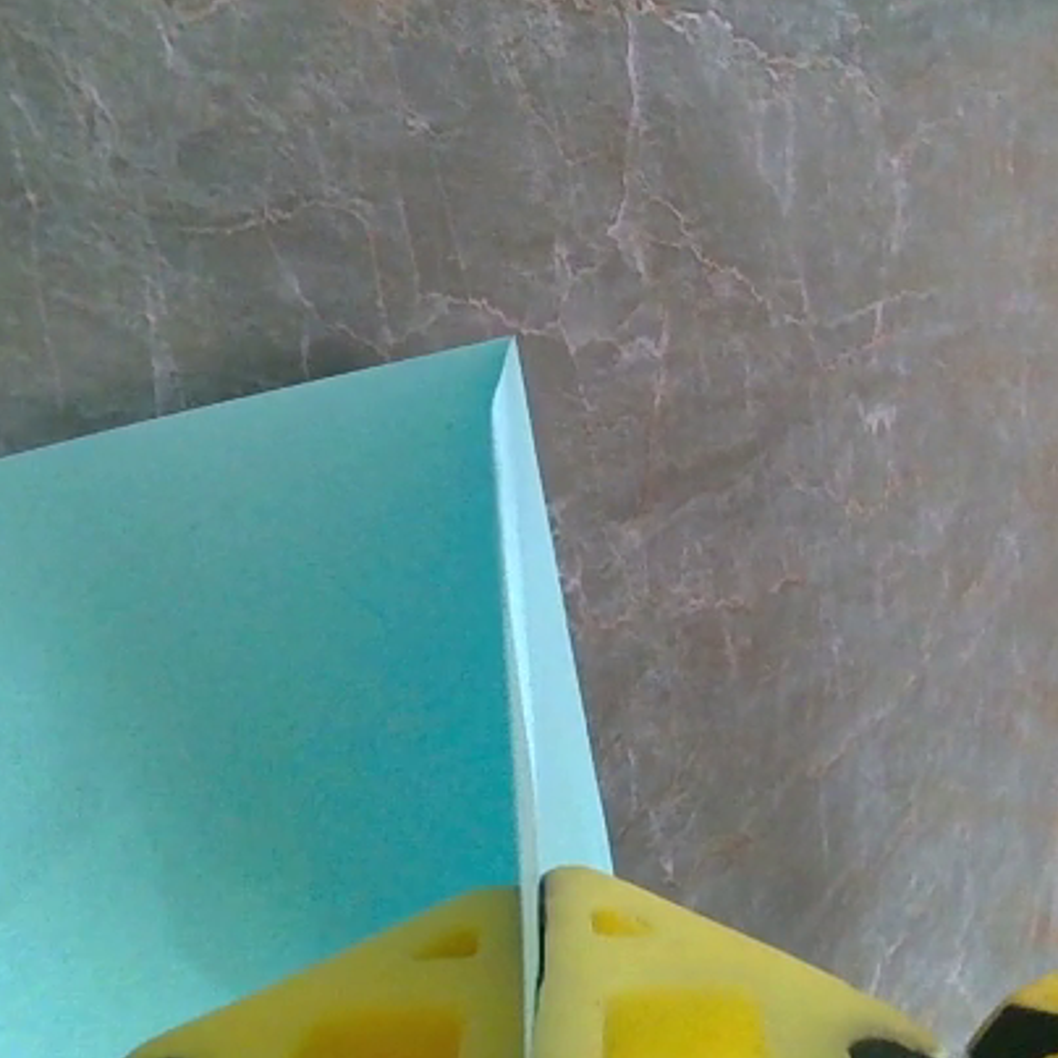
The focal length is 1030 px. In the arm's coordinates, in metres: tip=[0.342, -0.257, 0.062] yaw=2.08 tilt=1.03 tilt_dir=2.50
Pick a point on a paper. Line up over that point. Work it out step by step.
Paper: at (108, 755)
Where the gripper would land: (250, 837)
Error right in the image ≈ -0.016 m
Error up in the image ≈ 0.013 m
Image right, in the arm's axes = (cos(yaw), sin(yaw)) = (cos(2.08), sin(2.08)) = (-0.487, 0.873)
Image up, in the arm's axes = (-sin(yaw), cos(yaw)) = (-0.873, -0.487)
Move = error right × image right + error up × image up = -0.016 × (-0.487, 0.873) + 0.013 × (-0.873, -0.487) = (-0.004, -0.020) m
Goal = tip + move = (0.342, -0.257) + (-0.004, -0.020) = (0.338, -0.277) m
Distance to move = √((-0.004)² + (-0.020)²) = 0.02040 m
Already lined up (within 0.02 m)? 0.02040 ≥ 0.02, so no
